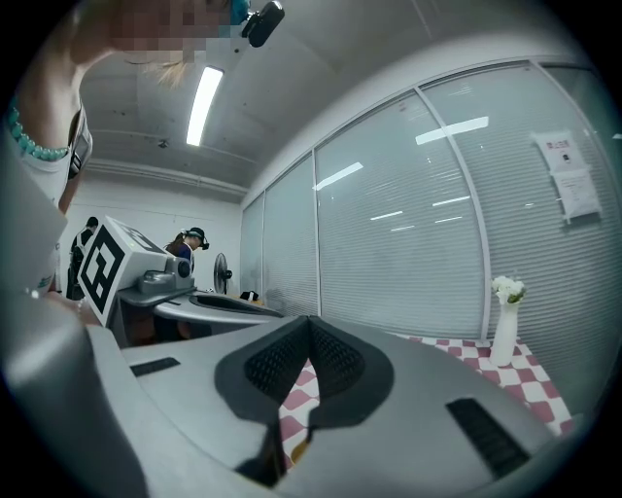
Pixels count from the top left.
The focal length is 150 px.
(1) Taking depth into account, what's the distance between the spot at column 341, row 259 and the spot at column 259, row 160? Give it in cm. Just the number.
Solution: 253.6
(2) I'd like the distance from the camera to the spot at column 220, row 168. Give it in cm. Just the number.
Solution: 258.9
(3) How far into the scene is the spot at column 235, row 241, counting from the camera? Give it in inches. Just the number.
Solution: 108.1
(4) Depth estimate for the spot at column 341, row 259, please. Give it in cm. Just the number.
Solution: 106.5
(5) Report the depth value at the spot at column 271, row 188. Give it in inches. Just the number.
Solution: 78.4
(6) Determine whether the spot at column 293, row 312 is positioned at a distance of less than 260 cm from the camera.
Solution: yes
